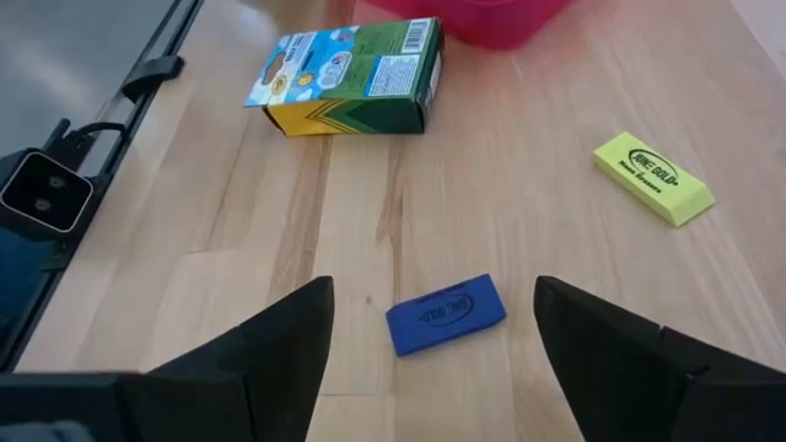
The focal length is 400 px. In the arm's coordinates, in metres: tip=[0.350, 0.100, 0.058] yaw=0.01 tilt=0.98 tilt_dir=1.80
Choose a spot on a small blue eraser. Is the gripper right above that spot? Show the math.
Small blue eraser: at (445, 312)
Spot straight below the gripper: (469, 353)
Error right in the picture ~ -0.008 m
Error up in the picture ~ 0.016 m
Picture right, in the arm's axes = (cos(yaw), sin(yaw)) = (cos(0.01), sin(0.01)) = (1.000, 0.010)
Picture up, in the arm's axes = (-sin(yaw), cos(yaw)) = (-0.010, 1.000)
Move = error right * picture right + error up * picture up = -0.008 * (1.000, 0.010) + 0.016 * (-0.010, 1.000) = (-0.008, 0.016) m
Goal = tip + move = (0.350, 0.100) + (-0.008, 0.016) = (0.342, 0.116) m
Length of the move = sqrt((-0.008)**2 + 0.016**2) = 0.018 m
Lined up (within 0.02 m)? 0.018 < 0.02, so yes
